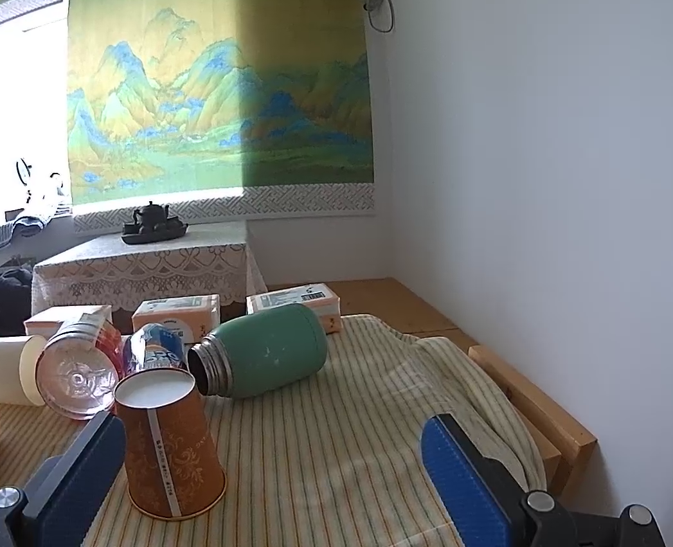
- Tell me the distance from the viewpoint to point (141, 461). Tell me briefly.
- Point (141, 461) sits 196mm from the camera.
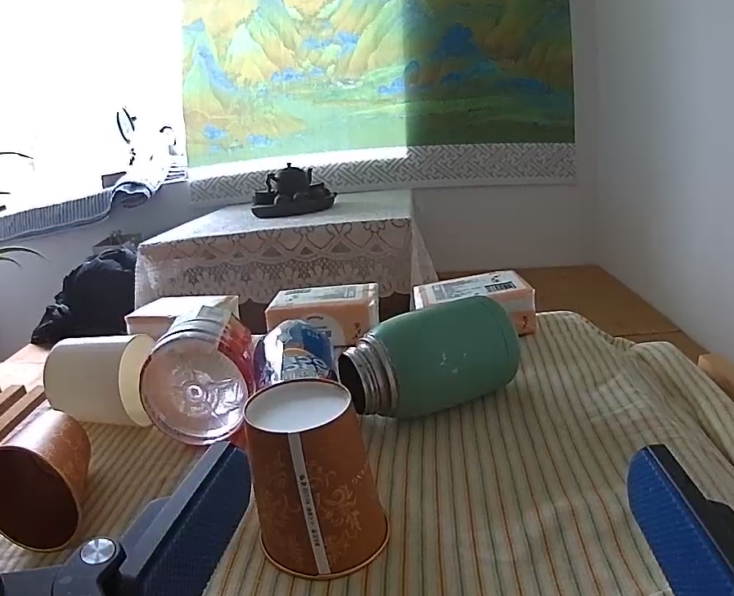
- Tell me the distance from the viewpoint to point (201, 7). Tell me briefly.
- Point (201, 7) sits 1629mm from the camera.
